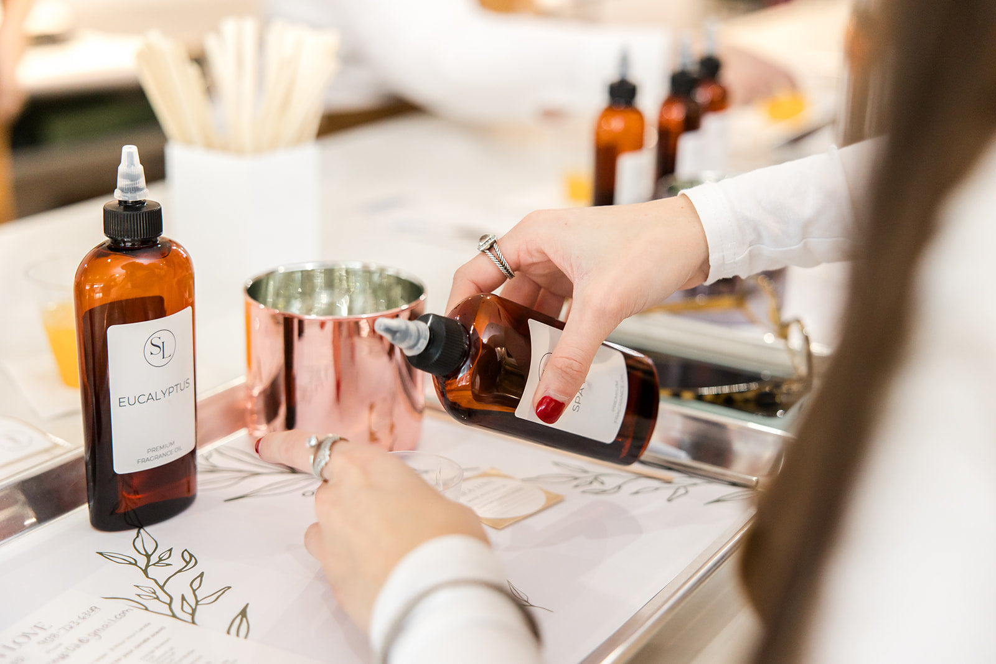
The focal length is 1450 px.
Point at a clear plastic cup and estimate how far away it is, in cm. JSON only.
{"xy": [57, 310], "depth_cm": 79.0}
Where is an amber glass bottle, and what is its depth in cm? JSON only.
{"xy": [137, 363], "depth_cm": 63.5}
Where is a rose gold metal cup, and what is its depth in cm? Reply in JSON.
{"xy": [333, 353], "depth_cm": 69.7}
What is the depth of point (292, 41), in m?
0.90
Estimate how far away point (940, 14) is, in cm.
46.9
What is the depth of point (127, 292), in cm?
63.3
